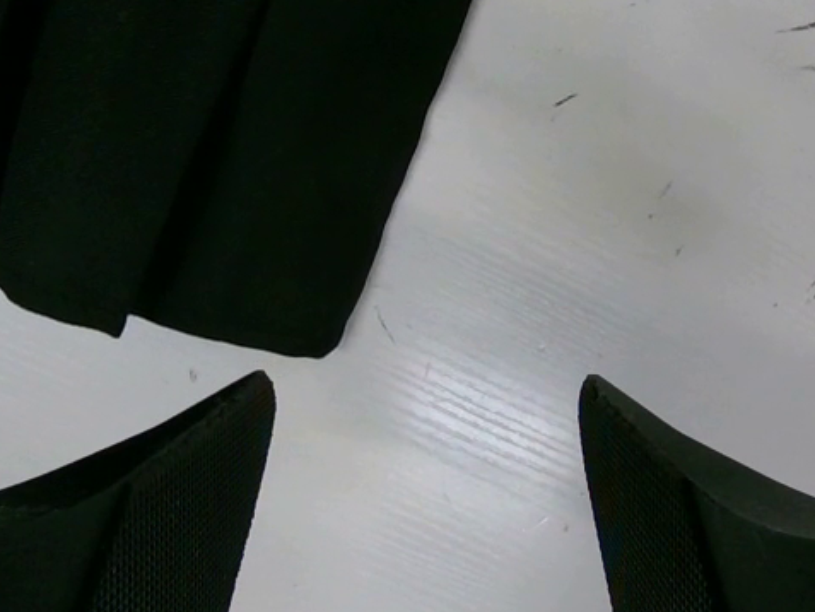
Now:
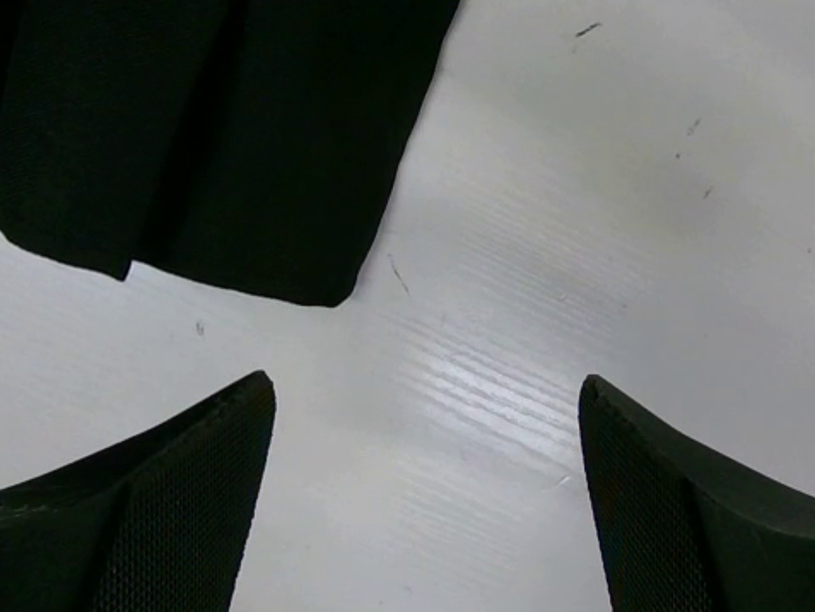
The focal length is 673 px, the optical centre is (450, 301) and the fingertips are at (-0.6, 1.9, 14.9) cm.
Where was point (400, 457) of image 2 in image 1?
[385, 498]
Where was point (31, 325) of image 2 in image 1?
[27, 374]
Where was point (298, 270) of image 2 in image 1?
[287, 322]
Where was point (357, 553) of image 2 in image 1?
[342, 590]
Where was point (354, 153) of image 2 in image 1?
[343, 213]
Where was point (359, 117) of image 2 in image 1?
[348, 180]
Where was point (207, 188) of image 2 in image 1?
[201, 248]
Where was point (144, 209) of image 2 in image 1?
[141, 271]
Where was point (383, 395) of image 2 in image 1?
[369, 440]
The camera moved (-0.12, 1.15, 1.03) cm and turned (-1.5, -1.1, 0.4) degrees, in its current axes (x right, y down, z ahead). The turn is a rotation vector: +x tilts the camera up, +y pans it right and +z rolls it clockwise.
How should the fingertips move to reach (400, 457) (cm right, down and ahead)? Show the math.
Match in image 1: (385, 498)
Lens distortion: small
Without the rotation = (385, 498) rotated by (1.5, 1.1, -0.4) degrees = (400, 479)
Shift in y = 479 - 457 = 22 px
Pixels from centre = 479 - 301 = 178 px
Depth = (focal length * move down - pixels from centre * move ahead) / shift = (673 * 1.15 - 178 * 1.03) / 22 = (773.95 - 183.34) / 22 = 590.61 / 22 = 26.8 cm
Right of the camera = (x - centre x) * depth / focal length = (400 - 450) * 26.8 / 673 = -2.0 cm
Down from the camera = (y - centre y) * depth / focal length = (457 - 301) * 26.8 / 673 = 6.2 cm
Offset = (right, down, depth) - fingertips = (-2.0, 6.2, 26.8) - (-0.6, 1.9, 14.9) = (-1.4, 4.3, 11.9) cm
Is that point where the fingertips would close? no
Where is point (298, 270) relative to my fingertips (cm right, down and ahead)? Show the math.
Match in image 1: (287, 322)
Lens distortion: small
Without the rotation = (287, 322) rotated by (1.5, 1.1, -0.4) degrees = (301, 305)
Shift in y = 305 - 270 = 35 px
Pixels from centre = 305 - 301 = 4 px
Depth = (focal length * move down - pixels from centre * move ahead) / shift = (673 * 1.15 - 4 * 1.03) / 35 = (773.95 - 4.12) / 35 = 769.83 / 35 = 22.0 cm
Right of the camera = (x - centre x) * depth / focal length = (298 - 450) * 22.0 / 673 = -5.0 cm
Down from the camera = (y - centre y) * depth / focal length = (270 - 301) * 22.0 / 673 = -1.0 cm
Offset = (right, down, depth) - fingertips = (-5.0, -1.0, 22.0) - (-0.6, 1.9, 14.9) = (-4.4, -2.9, 7.1) cm
Is that point where the fingertips would close? no
